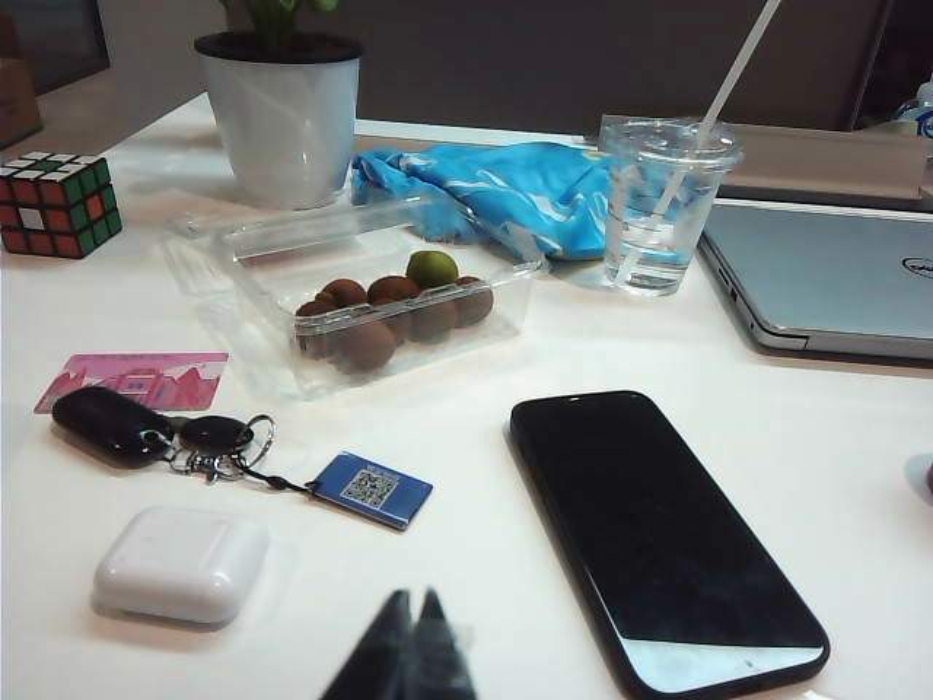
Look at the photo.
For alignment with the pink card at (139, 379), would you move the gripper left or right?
Left.

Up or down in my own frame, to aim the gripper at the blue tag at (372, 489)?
Down.

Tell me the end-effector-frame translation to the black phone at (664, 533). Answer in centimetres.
8.6 cm right; 12.5 cm down; 14.6 cm forward.

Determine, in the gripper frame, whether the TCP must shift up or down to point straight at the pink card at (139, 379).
Down.

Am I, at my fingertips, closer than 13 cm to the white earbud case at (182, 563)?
No.

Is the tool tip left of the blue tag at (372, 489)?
No.

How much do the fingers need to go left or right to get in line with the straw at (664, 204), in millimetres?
131 mm right.

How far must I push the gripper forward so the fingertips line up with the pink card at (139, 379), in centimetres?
24.5 cm.

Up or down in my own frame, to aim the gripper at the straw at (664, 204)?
Down.

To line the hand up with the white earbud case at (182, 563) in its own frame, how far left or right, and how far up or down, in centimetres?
10.0 cm left; 10.6 cm down.

